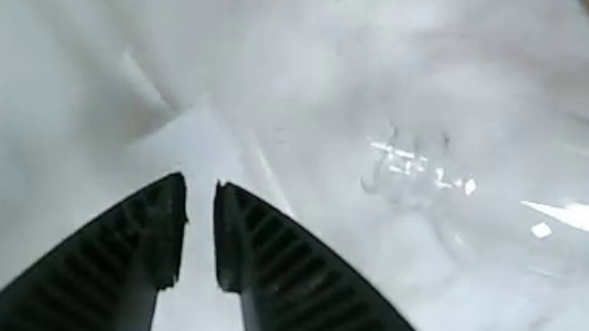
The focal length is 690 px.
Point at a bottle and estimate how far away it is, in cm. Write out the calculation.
Pixel: (574, 200)
Edges: (534, 272), (570, 118)
Apparent size = √((570 − 534)² + (272 − 118)²) = 158 px
True size ≈ 4.2 cm
Distance = focal length × true size / apparent size = 690 × 4.2 / 158 = 18.3 cm
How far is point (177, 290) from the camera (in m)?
0.173
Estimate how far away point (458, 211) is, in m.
0.182
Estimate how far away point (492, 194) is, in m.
0.182
